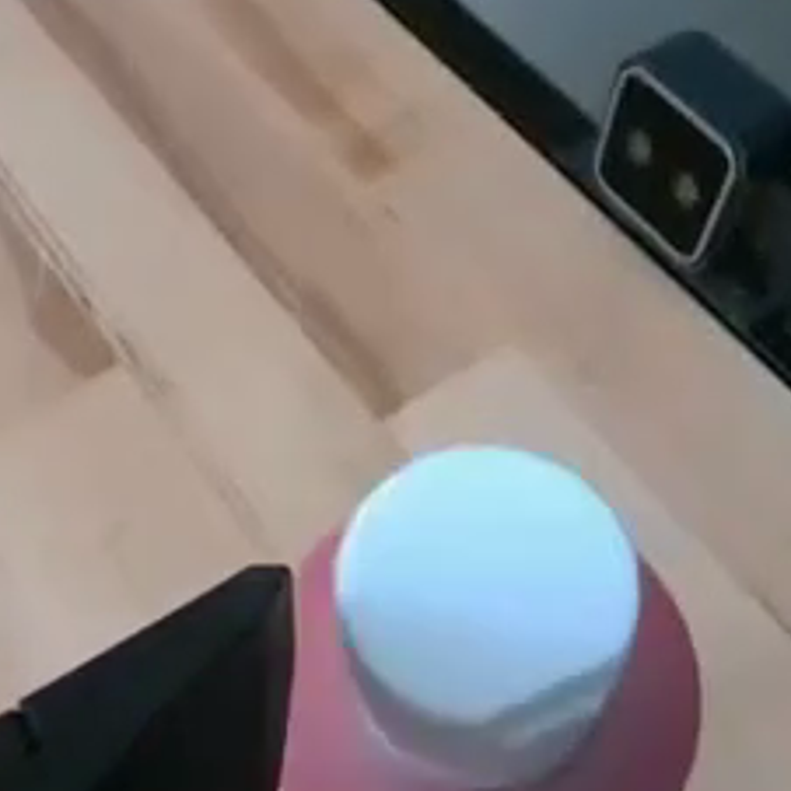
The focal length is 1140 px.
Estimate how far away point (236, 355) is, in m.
0.308
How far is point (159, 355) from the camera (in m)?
0.307
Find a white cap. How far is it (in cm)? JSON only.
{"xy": [488, 561], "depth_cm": 10.1}
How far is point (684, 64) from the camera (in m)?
0.300
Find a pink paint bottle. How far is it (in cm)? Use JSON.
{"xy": [495, 694], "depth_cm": 9.5}
